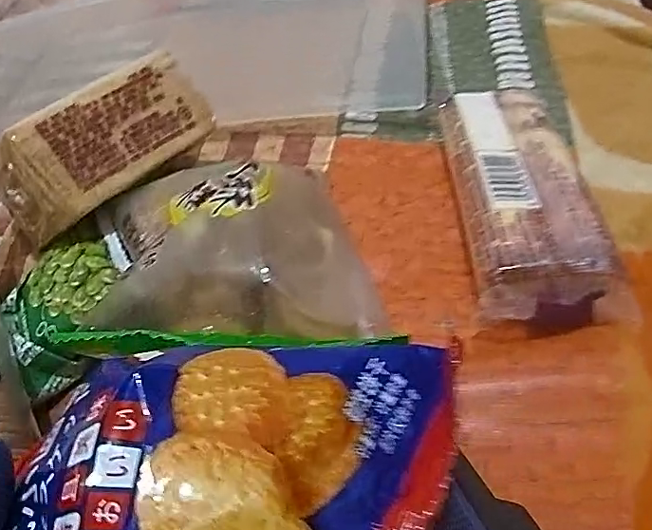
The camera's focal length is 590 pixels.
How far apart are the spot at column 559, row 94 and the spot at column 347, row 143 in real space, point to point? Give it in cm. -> 10.1 centimeters
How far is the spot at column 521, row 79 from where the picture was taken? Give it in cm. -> 25.1 centimeters
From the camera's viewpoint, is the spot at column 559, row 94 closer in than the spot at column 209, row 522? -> no
